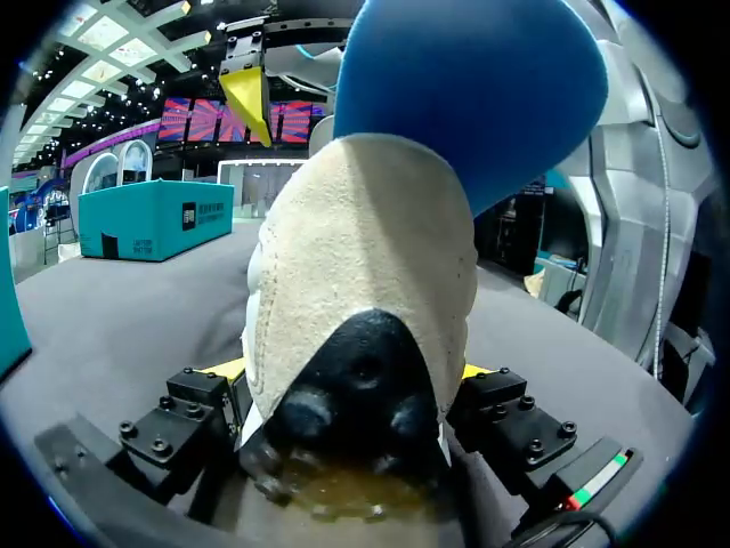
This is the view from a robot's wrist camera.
If you measured straight from the surface at (x=205, y=255) to the surface at (x=492, y=276) with a ruler, what would you get in metres?
=> Close to 0.551 m.
In this picture, how far from the camera is the surface at (x=232, y=416) in metres?
=> Estimated at 0.068 m.
the depth at the surface at (x=185, y=354) in metres?
=> Around 0.133 m.
How far is the surface at (x=210, y=119) away from the surface at (x=283, y=168) in metres?
=> Straight line: 2.234 m.
Are the camera and the surface at (x=210, y=119) separated by more than 1.8 m? Answer yes or no.
=> Yes.
